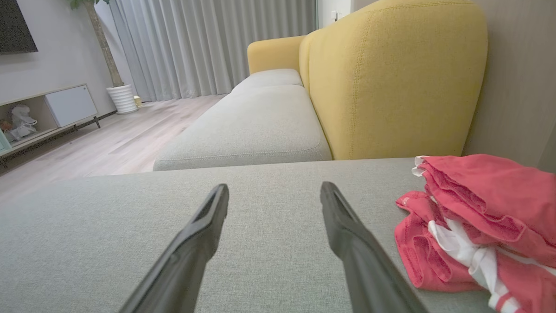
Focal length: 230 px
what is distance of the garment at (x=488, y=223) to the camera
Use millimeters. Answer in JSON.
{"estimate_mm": 185}
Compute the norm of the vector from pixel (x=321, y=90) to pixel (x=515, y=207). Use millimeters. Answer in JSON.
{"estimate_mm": 814}
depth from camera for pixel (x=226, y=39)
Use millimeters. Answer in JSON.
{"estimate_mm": 3529}
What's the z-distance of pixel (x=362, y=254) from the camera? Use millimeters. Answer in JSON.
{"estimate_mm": 70}
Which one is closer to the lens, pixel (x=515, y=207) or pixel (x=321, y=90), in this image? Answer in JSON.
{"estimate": "pixel (x=515, y=207)"}
